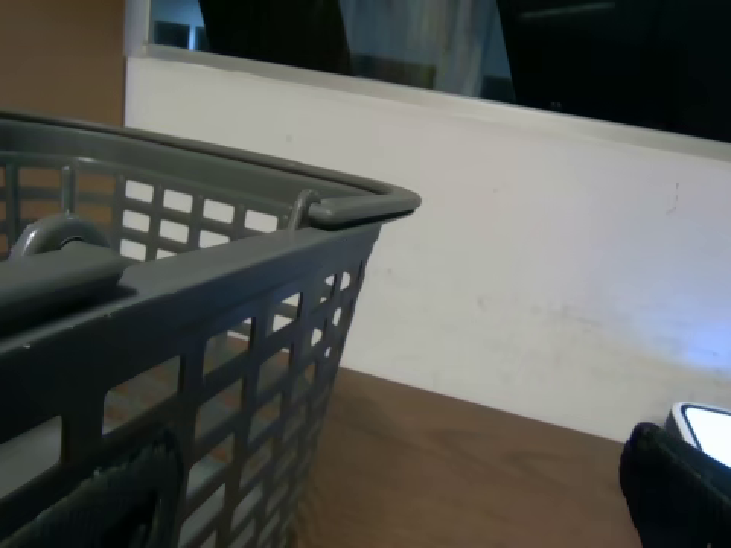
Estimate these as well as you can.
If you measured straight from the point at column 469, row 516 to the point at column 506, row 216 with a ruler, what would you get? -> 13.0 inches
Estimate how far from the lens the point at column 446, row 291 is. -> 24.5 inches
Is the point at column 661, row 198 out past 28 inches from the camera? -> No
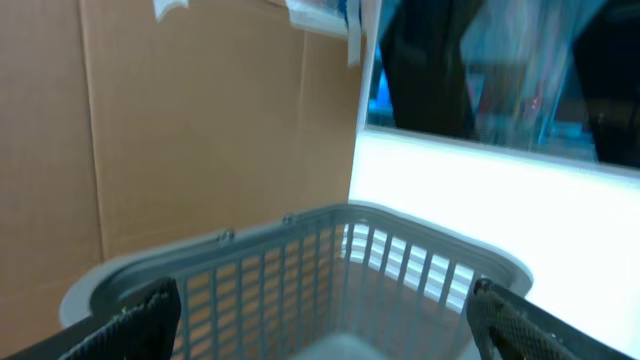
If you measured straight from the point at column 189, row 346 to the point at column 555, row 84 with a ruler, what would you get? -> 29.5 inches
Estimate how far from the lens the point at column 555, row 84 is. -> 24.2 inches
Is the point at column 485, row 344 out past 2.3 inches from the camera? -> Yes
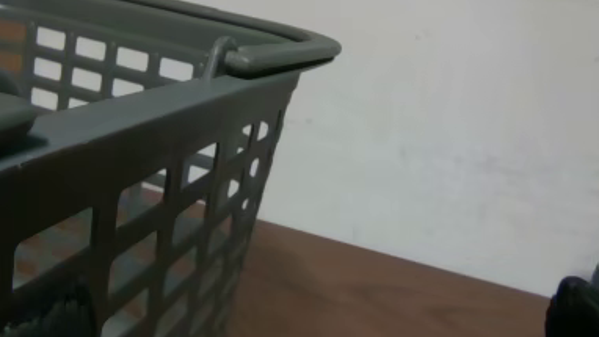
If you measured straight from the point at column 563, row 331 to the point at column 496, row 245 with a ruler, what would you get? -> 22.5 inches
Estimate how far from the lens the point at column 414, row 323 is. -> 20.8 inches
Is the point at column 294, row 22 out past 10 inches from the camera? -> Yes
